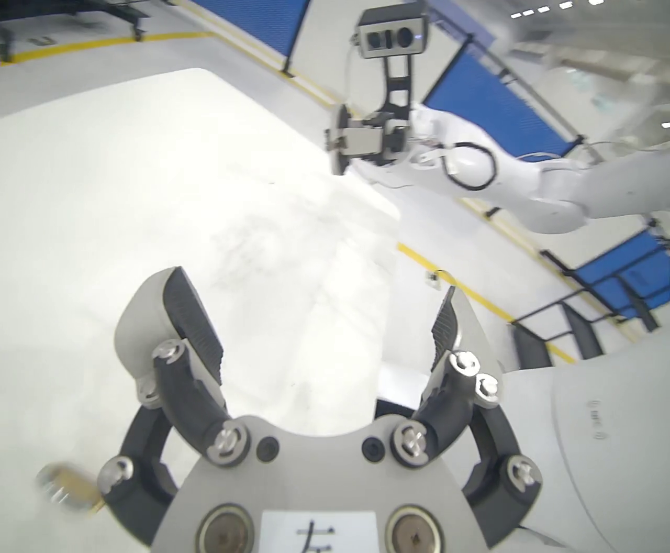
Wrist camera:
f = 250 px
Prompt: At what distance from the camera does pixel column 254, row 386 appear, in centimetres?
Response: approximately 26.0 cm

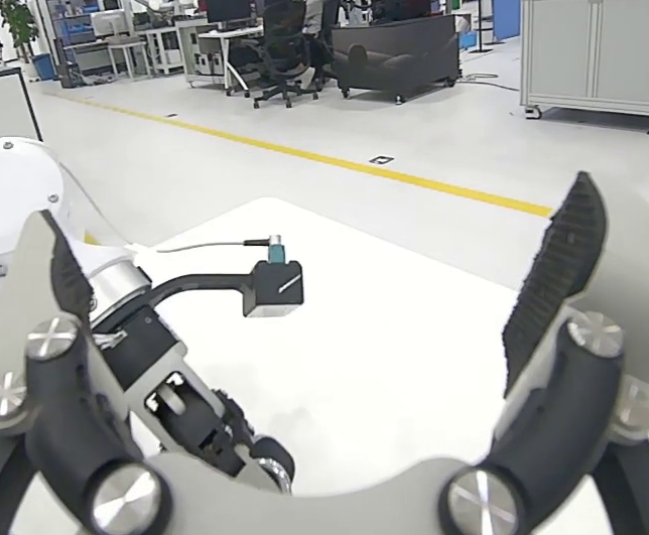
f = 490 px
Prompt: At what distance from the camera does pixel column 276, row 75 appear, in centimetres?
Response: approximately 451.1 cm

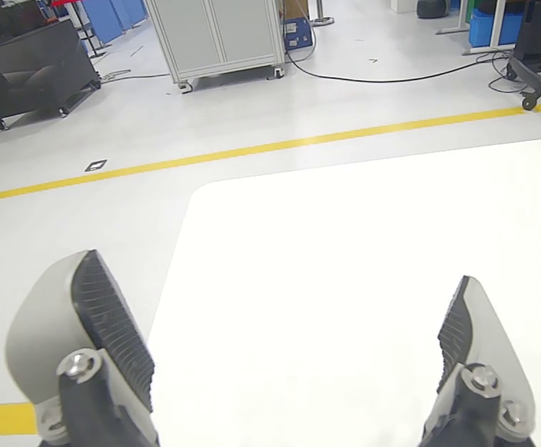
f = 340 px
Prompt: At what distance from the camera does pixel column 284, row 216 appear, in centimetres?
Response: approximately 39.3 cm

